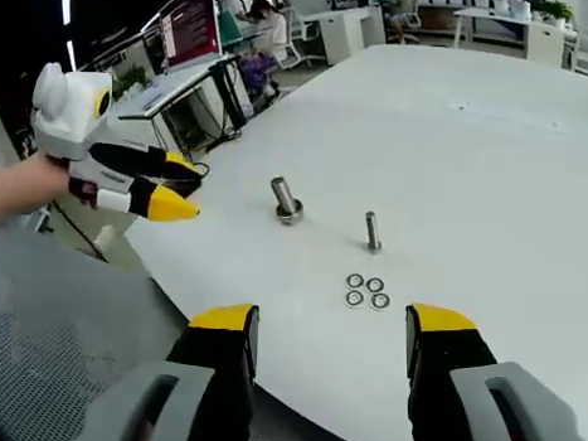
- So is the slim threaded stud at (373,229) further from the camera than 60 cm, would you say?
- nope
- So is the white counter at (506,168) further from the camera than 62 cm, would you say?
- nope
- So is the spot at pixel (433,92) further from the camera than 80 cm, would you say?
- nope
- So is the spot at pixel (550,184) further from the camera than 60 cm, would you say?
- nope
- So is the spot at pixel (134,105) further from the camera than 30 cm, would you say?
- yep
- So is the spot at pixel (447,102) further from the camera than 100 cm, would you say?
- nope
